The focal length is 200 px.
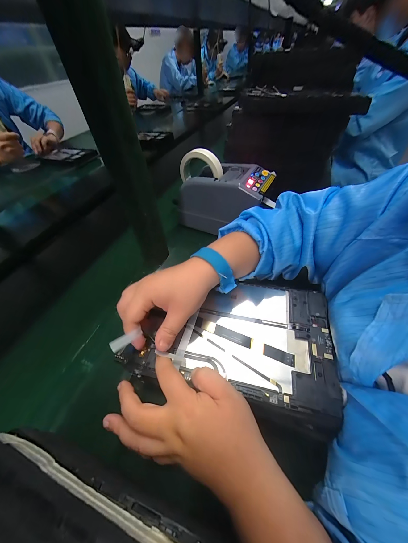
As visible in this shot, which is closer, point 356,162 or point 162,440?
point 162,440

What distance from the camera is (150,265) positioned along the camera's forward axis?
0.461 meters

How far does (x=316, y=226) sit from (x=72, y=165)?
3.708ft

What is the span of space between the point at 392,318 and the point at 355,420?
8.9cm

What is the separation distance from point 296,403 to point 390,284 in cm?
14.3

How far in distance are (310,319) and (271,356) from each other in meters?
0.070

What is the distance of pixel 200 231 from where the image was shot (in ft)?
1.628

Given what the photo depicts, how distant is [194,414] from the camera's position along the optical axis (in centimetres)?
17.1

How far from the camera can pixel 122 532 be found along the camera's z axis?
0.127 meters

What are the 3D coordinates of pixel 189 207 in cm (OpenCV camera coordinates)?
(-3.2, -14.9, 45.6)

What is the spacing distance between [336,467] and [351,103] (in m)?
0.667

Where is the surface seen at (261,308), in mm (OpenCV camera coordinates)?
(99, 65, 340)

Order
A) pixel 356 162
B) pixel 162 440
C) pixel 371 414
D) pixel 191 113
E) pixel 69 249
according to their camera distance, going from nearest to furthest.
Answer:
pixel 371 414 → pixel 162 440 → pixel 69 249 → pixel 356 162 → pixel 191 113

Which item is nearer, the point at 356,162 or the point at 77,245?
the point at 77,245

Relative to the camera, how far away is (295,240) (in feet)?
0.873

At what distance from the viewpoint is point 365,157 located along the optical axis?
100.9cm

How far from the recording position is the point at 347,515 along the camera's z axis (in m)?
0.143

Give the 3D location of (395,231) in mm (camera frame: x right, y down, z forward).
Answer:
(182, -38, 188)

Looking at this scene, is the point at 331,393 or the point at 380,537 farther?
the point at 331,393

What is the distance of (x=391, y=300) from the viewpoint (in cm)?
16.5

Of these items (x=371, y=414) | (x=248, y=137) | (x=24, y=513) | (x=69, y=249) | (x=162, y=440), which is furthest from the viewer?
(x=69, y=249)

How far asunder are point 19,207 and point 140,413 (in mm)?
1316

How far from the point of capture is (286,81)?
0.475 m
